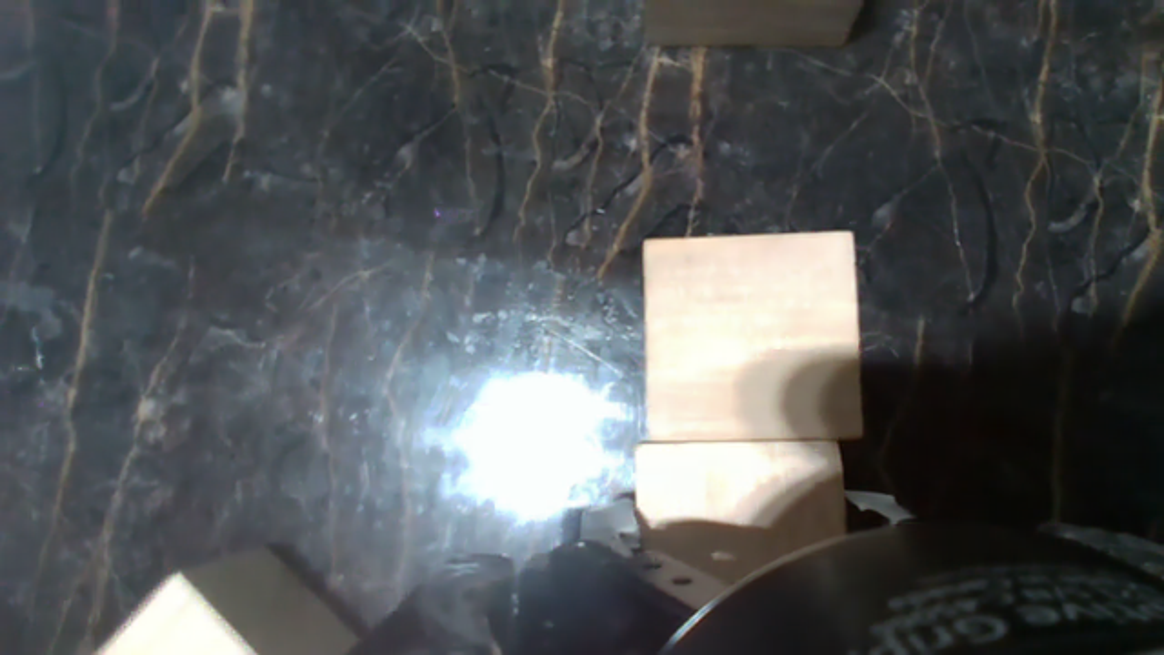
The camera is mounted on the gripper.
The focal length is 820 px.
Q1. Not the length, the width: how wide is the block located at (753, 330)?
A: 1.5 centimeters
B: 2.8 centimeters
C: 5.0 centimeters
A1. C

